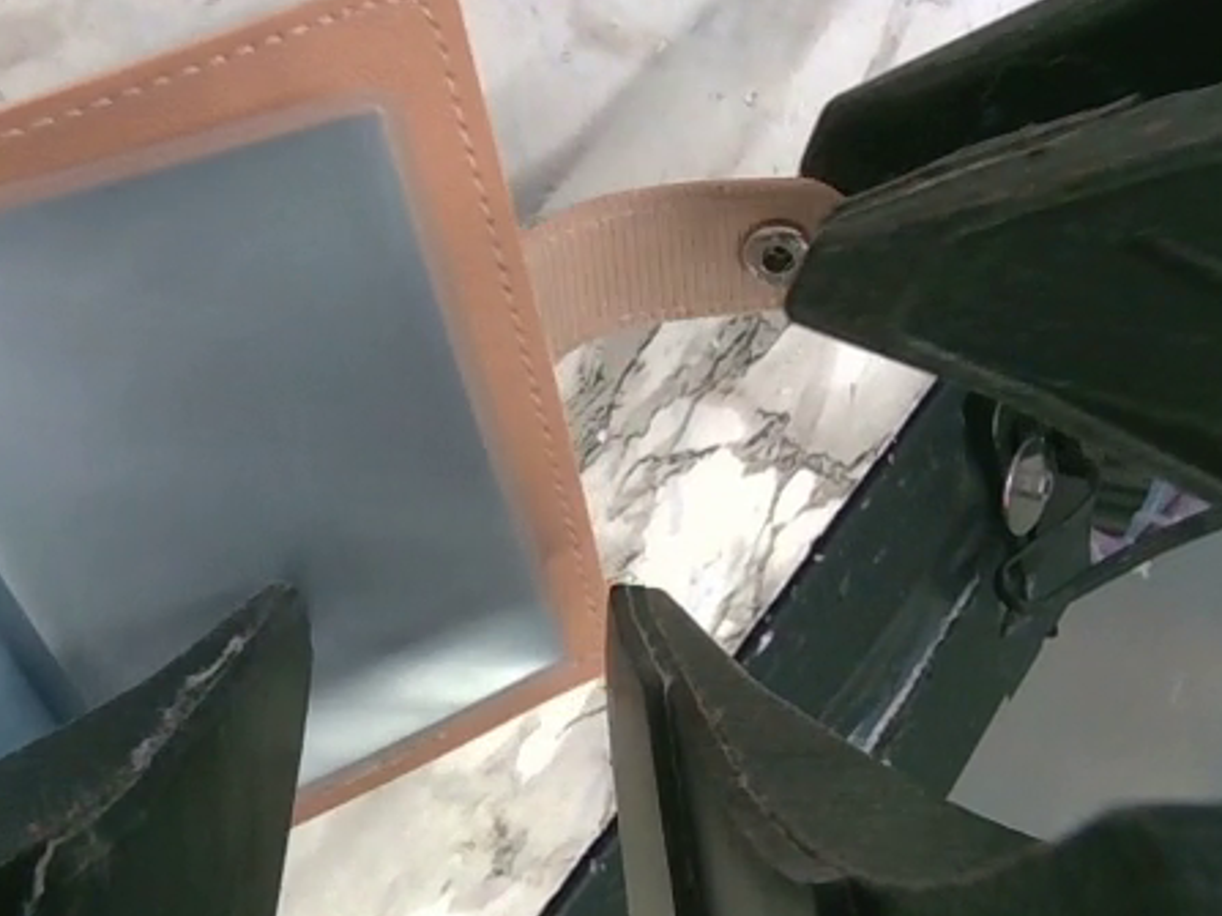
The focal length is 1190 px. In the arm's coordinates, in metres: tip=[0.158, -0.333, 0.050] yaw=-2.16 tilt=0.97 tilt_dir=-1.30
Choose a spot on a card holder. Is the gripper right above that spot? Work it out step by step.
Card holder: pixel (351, 72)
Going straight down, the gripper lands at: (422, 598)
Error right in the picture ~ -0.017 m
Error up in the picture ~ 0.063 m
Picture right, in the arm's axes = (cos(yaw), sin(yaw)) = (cos(-2.16), sin(-2.16)) = (-0.556, -0.831)
Picture up, in the arm's axes = (-sin(yaw), cos(yaw)) = (0.831, -0.556)
Move = error right * picture right + error up * picture up = -0.017 * (-0.556, -0.831) + 0.063 * (0.831, -0.556) = (0.062, -0.021) m
Goal = tip + move = (0.158, -0.333) + (0.062, -0.021) = (0.220, -0.354) m
Length of the move = sqrt(0.062**2 + (-0.021)**2) = 0.065 m
Lined up (within 0.02 m)? 0.065 >= 0.02, so no
